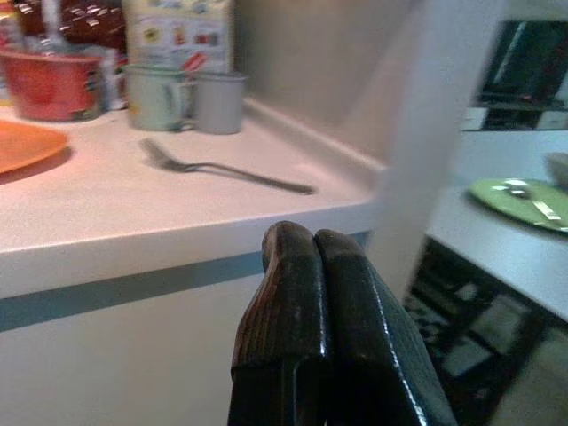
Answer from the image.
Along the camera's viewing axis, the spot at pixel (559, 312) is 37.8 centimetres out.
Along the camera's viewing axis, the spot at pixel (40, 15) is 53.2 centimetres out.
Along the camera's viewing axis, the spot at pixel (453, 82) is 34.0 centimetres out.
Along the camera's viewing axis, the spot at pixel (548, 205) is 69.2 centimetres out.
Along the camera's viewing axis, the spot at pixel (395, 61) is 33.5 centimetres out.
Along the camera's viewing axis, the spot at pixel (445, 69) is 32.9 centimetres out.
